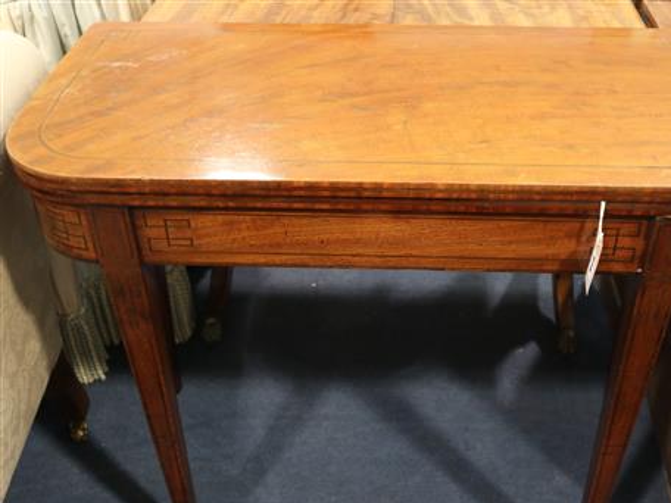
Query: From the camera's point of view, is the white paper tag located at (595,250) more than 9 ft away? Reply YES or NO.
Result: NO
Query: Quick one: depth of the table apron located at (384,240)? Tell me briefly.
Result: It's 5 ft away.
Query: The spot at pixel (615,61) and the spot at pixel (336,205): which of them is farther from the lens? Tell me briefly.
Result: The spot at pixel (615,61).
